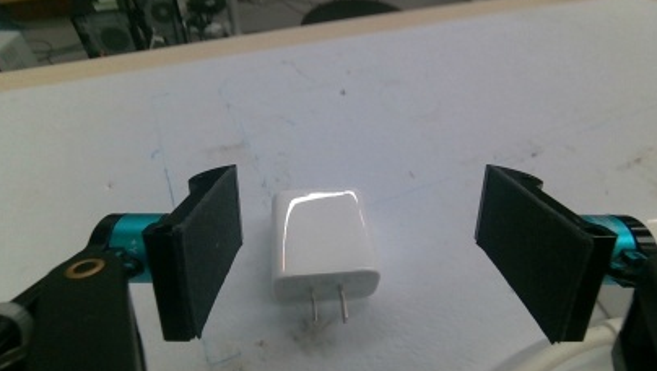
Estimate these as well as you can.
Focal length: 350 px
How far is the charger at (326, 246) from me, looking through this camera? Use m. No need to be exact.
Approx. 0.16 m.
depth from camera for the spot at pixel (121, 59)
Use m. No need to be exact.
Approx. 0.34 m.
Can you tell how far the spot at pixel (556, 122) is from the camera? Use m. No need to be exact.
Approx. 0.28 m.
is the spot at pixel (373, 10) closer than 1.2 m to the camera
Yes.
